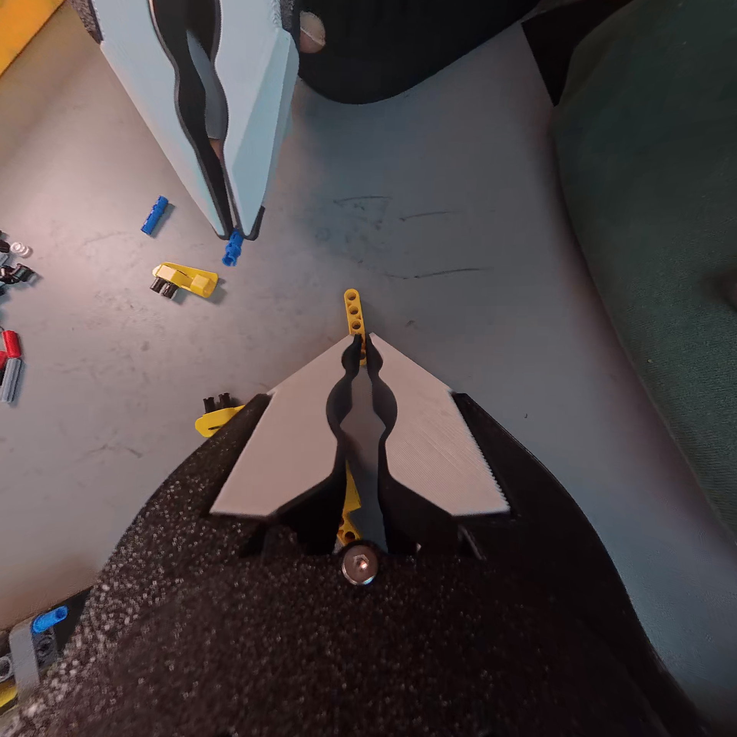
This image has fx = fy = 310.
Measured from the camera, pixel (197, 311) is 17.2 centimetres away.
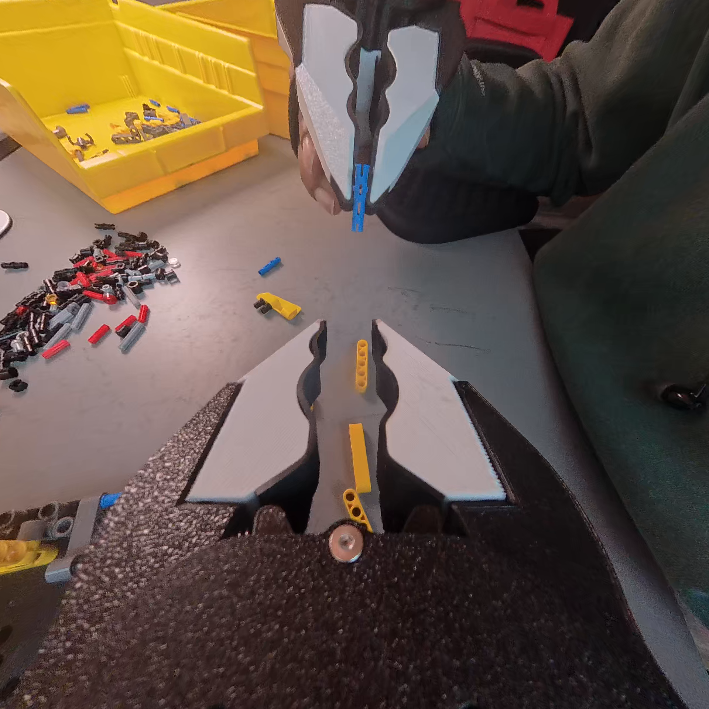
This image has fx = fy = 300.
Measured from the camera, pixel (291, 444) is 7.5 centimetres away.
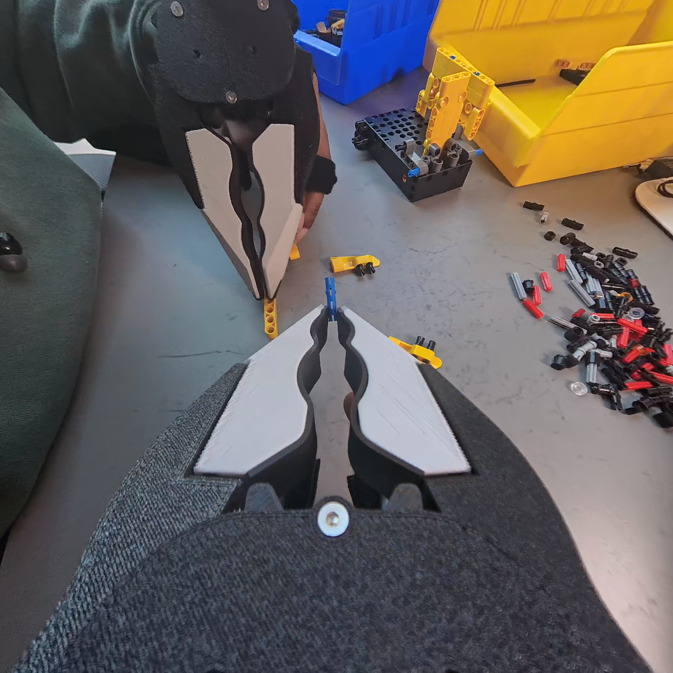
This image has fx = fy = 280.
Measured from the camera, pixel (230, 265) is 22.6 centimetres away.
